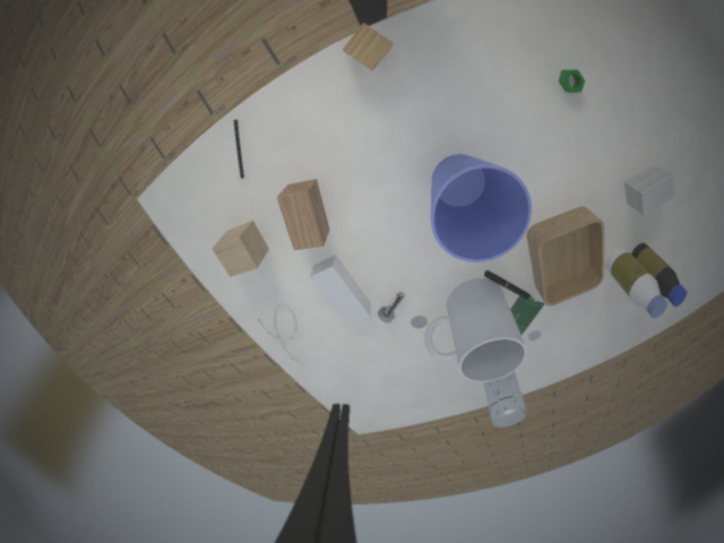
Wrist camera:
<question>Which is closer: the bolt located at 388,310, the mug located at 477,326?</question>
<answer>That would be the mug.</answer>
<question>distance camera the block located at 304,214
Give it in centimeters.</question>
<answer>The camera is 30.5 cm from the block located at 304,214.</answer>
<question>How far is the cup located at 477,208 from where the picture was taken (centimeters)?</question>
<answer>Close to 31.1 cm.</answer>
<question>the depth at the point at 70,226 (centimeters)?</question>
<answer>Its depth is about 121.4 cm.</answer>
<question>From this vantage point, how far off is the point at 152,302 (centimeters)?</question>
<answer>Approximately 148.6 cm.</answer>
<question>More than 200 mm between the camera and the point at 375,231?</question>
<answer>Yes</answer>
